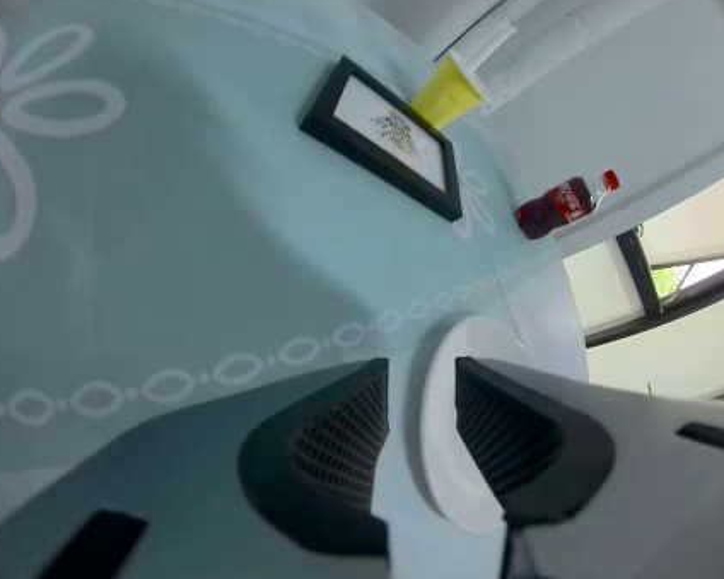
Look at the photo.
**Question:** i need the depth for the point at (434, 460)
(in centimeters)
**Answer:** 14.0 centimeters

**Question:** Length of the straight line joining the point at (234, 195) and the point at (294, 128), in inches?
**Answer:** 2.6 inches

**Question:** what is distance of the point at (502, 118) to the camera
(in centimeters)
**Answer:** 57.8 centimeters

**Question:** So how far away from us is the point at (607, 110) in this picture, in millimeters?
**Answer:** 399 millimeters

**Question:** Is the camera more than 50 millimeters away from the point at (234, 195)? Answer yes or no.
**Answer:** Yes

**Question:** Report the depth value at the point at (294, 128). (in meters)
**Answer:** 0.147 meters

